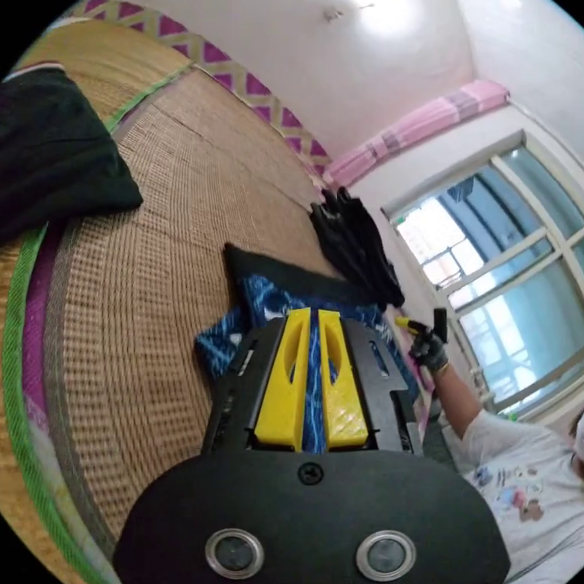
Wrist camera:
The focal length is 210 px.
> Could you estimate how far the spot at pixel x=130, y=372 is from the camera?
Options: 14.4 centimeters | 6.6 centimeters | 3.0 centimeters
14.4 centimeters
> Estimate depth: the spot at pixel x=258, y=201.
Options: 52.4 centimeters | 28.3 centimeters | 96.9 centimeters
52.4 centimeters
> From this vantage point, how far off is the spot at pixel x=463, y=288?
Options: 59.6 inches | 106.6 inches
59.6 inches
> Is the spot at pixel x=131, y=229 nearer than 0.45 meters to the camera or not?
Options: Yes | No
Yes
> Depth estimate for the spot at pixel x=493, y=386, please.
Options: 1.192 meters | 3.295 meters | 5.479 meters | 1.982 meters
1.192 meters
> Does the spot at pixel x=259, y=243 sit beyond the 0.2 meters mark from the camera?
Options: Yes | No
Yes
